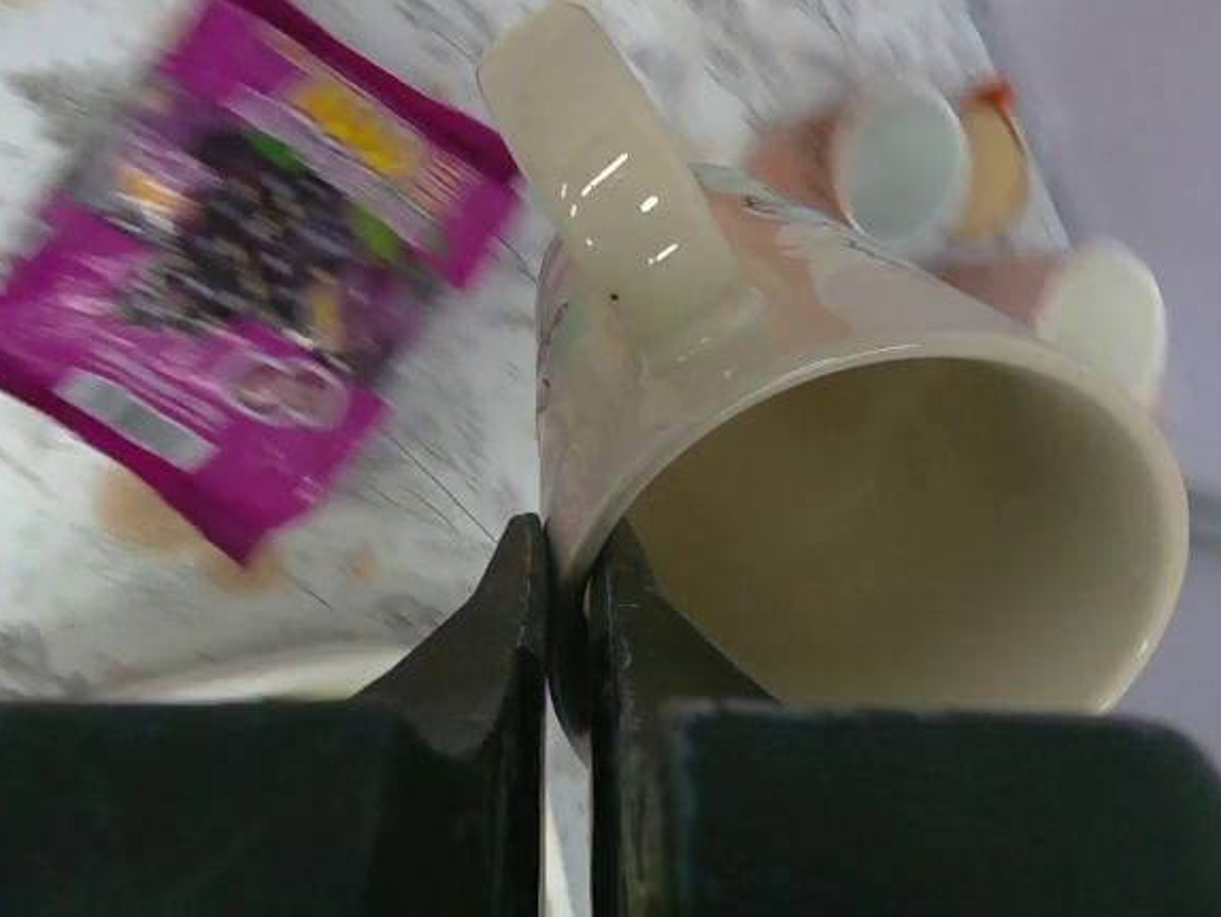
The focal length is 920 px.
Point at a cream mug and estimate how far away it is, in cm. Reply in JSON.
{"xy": [890, 481], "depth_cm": 18.3}
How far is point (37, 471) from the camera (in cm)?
34.8
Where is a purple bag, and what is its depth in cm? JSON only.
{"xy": [283, 209], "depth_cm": 29.9}
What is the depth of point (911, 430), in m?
0.18
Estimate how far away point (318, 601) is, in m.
0.40
